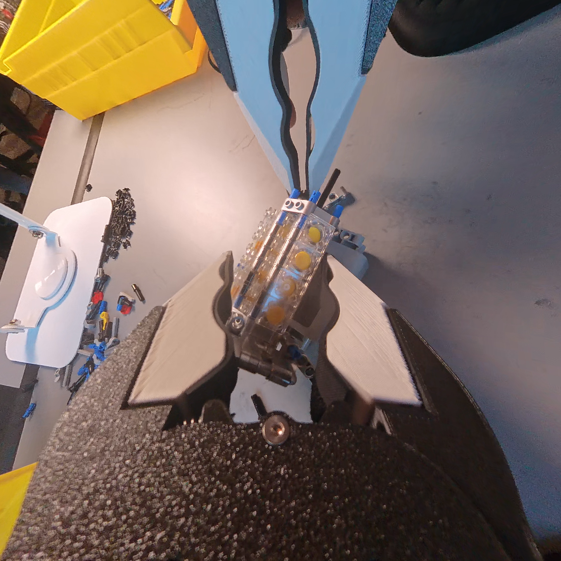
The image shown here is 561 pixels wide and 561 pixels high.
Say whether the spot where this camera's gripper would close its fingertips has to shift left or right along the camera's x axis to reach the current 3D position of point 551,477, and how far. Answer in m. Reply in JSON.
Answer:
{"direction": "right", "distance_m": 0.136}

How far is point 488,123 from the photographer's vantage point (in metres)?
0.169

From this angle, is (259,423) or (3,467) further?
(3,467)

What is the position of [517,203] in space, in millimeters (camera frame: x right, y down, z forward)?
(152, -49, 151)

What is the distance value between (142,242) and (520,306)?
345 millimetres

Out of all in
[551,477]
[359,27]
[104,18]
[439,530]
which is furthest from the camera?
[104,18]

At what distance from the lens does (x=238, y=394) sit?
0.192 metres

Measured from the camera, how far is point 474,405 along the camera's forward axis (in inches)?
2.40

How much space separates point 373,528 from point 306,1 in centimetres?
16.1

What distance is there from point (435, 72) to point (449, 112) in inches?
1.69

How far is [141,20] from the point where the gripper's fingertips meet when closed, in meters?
0.330

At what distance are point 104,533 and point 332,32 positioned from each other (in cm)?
16.2

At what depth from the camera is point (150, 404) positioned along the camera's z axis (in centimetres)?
6.1

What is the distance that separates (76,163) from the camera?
39.4cm

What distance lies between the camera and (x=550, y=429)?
12.2cm

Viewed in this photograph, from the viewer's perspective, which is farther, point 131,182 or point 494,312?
point 131,182

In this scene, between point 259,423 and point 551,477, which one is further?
point 551,477

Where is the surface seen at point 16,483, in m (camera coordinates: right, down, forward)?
(-0.195, 0.150, 0.174)

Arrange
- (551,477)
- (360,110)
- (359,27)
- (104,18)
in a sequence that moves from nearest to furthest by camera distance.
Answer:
(359,27), (551,477), (360,110), (104,18)

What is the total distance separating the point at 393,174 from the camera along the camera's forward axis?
18.7 centimetres

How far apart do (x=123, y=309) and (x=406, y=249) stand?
0.939 ft

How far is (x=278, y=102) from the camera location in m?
0.116

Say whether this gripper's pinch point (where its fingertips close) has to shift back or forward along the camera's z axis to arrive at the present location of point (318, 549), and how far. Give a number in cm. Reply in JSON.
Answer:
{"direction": "back", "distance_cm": 11.5}

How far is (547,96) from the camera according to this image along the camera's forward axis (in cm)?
15.9

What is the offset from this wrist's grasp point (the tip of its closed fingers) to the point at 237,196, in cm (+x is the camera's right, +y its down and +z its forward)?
(-4.4, -7.2, 9.0)

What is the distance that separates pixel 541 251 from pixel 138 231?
0.365 meters

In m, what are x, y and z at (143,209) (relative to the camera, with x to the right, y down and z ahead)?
(-0.173, -0.090, 0.297)
